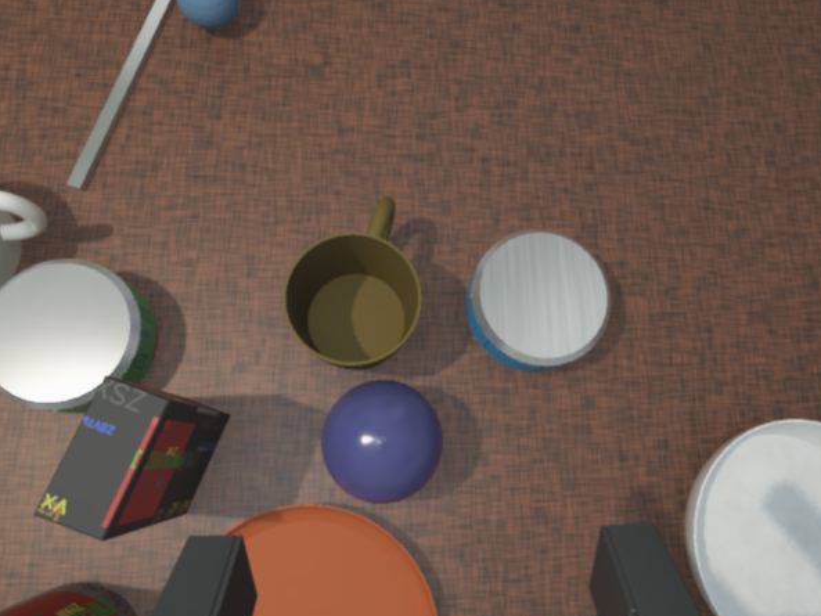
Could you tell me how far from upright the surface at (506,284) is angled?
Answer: 90 degrees
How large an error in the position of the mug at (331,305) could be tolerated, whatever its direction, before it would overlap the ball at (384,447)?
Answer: 0.8cm
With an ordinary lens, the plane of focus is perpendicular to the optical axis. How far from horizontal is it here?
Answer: 14 degrees
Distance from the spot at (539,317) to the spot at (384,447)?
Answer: 12.1cm
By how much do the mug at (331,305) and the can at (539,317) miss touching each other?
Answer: 3.5cm
